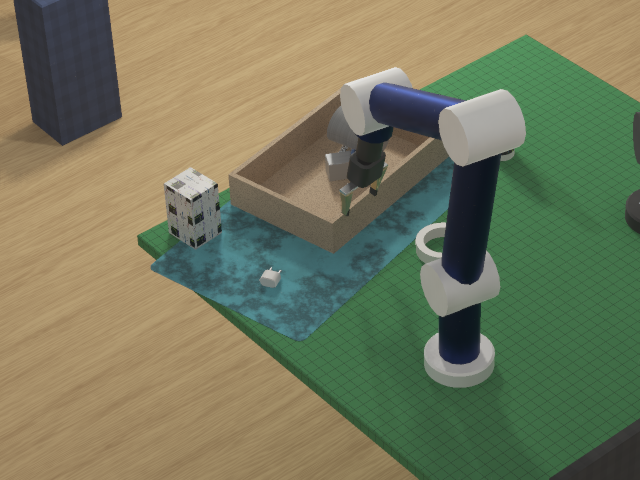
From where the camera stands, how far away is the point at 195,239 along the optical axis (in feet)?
12.679

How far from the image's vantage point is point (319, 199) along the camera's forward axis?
398.1 cm

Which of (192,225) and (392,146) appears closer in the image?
(192,225)

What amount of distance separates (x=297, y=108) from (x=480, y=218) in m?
2.002

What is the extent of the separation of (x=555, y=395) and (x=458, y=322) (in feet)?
0.728

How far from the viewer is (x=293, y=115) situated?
206.10 inches

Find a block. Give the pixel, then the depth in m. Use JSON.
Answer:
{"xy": [337, 165], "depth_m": 4.001}

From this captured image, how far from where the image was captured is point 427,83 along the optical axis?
209.59 inches

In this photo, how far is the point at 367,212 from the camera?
12.791 ft

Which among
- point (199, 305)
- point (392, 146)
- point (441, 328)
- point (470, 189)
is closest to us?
point (470, 189)

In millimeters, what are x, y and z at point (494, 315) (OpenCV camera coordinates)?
(322, 139, 3704)

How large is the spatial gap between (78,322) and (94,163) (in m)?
0.605

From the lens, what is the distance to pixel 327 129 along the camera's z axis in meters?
4.009

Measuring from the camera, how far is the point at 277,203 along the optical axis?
3.884m

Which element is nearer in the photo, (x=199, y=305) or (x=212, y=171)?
(x=199, y=305)

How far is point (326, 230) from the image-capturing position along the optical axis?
3831 millimetres

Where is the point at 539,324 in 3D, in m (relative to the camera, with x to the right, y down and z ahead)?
(0.403, 0.155, 3.680)

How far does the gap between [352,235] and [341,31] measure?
173.7 centimetres
